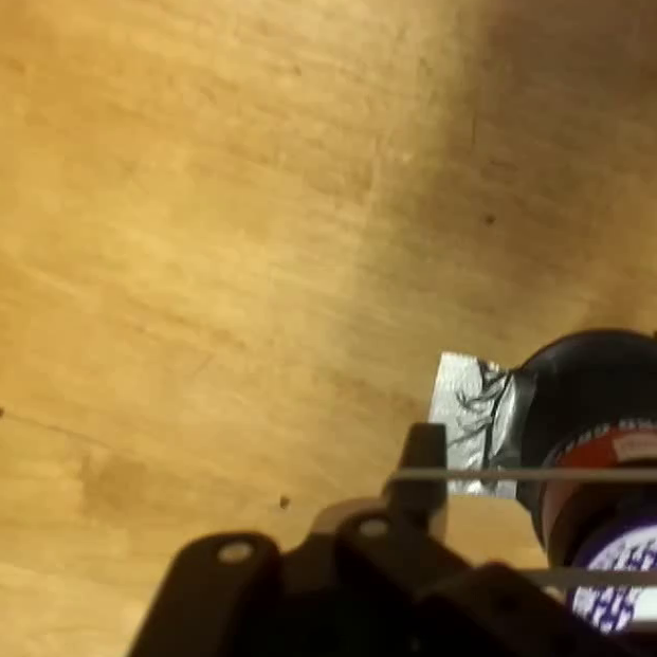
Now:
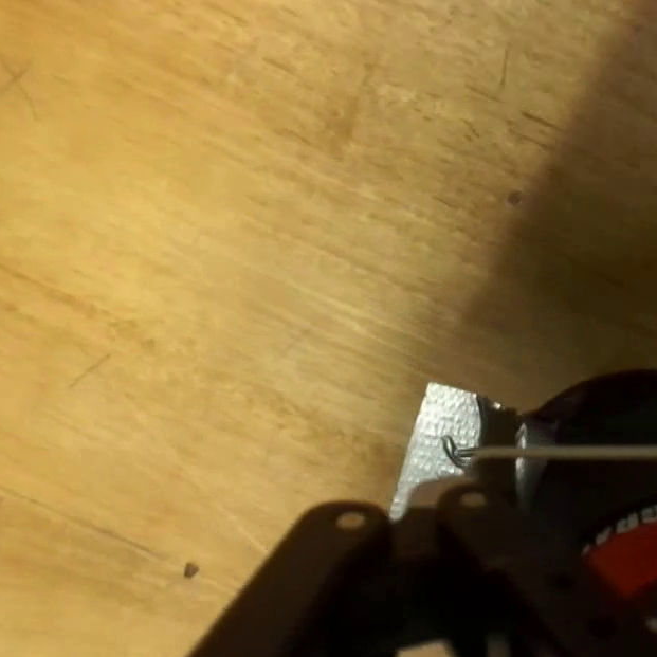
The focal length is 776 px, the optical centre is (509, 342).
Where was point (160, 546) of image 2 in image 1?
[260, 486]
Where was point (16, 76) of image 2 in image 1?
[129, 168]
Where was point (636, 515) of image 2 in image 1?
[590, 431]
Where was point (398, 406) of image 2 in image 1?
[422, 372]
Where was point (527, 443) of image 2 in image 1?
[516, 388]
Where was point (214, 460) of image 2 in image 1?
[294, 423]
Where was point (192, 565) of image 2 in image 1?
[284, 498]
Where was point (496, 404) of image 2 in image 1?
[491, 364]
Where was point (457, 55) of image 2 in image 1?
[439, 124]
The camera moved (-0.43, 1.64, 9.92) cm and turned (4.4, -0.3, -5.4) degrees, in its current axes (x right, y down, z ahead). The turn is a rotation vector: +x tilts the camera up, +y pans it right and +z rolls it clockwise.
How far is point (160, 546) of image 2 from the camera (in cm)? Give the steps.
In image 1: (260, 486)
Lens distortion: small
Without the rotation = (260, 486) rotated by (-4.4, 0.3, 5.4) degrees = (245, 524)
Disparity in x = 245 - 160 = 85 px
Pixels from centre = 245 - 509 = -264 px
Depth = (focal length × move right - pixels from centre × move ahead) / disparity = (776 × (-0.43) - (-264) × 9.92) / 85 = (-333.68 - (-2618.88)) / 85 = 2285.2 / 85 = 26.9 cm
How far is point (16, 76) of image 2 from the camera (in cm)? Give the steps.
In image 1: (129, 168)
Lens distortion: small
Without the rotation = (129, 168) rotated by (-4.4, 0.3, 5.4) degrees = (155, 196)
Disparity in x = 155 - 16 = 139 px
Pixels from centre = 155 - 509 = -354 px
Depth = (focal length × move right - pixels from centre × move ahead) / disparity = (776 × (-0.43) - (-354) × 9.92) / 139 = (-333.68 - (-3511.68)) / 139 = 3178 / 139 = 22.9 cm
